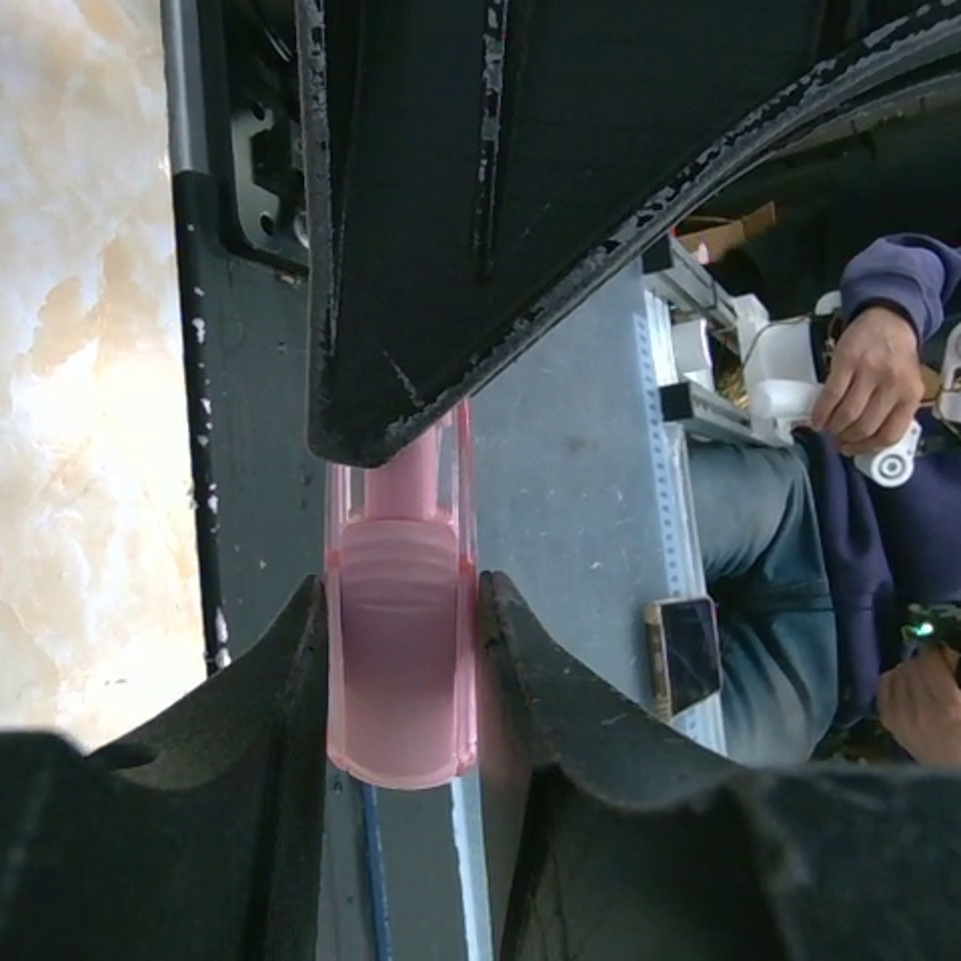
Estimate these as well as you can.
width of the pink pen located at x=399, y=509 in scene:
2.3 cm
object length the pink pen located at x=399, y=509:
5.2 cm
